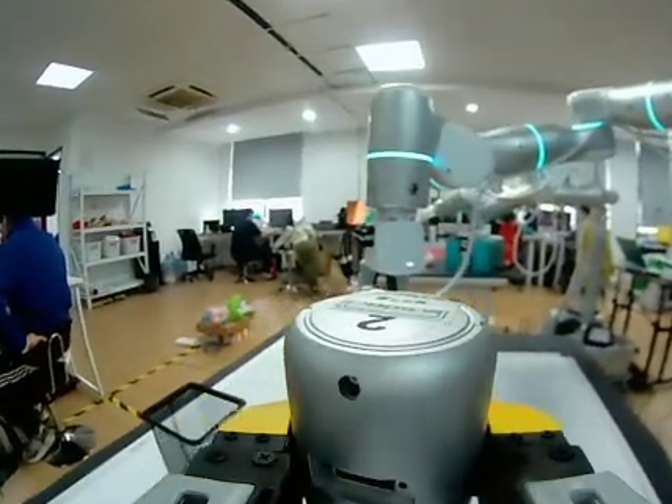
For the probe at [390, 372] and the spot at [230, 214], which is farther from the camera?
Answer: the spot at [230, 214]
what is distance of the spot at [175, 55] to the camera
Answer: 2.57 m
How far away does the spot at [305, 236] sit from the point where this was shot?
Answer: 4.28 m
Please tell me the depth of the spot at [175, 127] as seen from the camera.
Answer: 4.66 m
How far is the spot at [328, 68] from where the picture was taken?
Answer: 3.24 m
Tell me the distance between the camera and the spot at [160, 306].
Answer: 3.63 m
